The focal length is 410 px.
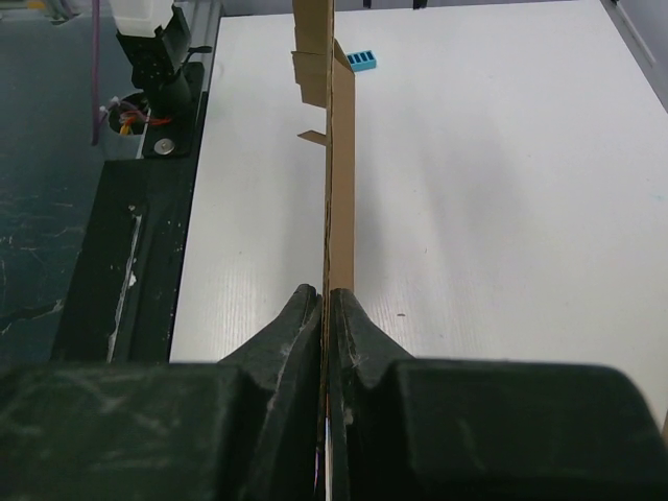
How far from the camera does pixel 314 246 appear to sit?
51.6cm

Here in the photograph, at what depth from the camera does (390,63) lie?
0.68 meters

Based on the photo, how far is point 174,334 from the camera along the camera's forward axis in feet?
1.54

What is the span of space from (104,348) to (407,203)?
40.5 centimetres

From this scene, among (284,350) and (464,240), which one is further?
(464,240)

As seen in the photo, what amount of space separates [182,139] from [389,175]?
30.8 centimetres

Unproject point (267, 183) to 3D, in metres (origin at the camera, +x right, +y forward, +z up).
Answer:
(-0.088, 0.565, 0.088)

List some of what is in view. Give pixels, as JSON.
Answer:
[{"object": "cardboard sheet", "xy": [336, 209]}]

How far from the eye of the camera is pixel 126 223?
0.54m

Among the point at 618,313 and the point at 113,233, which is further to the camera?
the point at 113,233

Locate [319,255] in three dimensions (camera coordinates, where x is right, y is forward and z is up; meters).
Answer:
(-0.014, 0.511, -0.010)

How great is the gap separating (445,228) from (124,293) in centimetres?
40.3

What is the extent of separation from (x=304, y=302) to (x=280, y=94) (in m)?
0.59

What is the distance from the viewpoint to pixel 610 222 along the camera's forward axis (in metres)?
0.52

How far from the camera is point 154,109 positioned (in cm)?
60.2

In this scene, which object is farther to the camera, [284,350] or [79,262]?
[79,262]

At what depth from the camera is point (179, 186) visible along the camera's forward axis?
565 millimetres

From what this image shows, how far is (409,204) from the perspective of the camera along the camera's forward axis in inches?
21.30
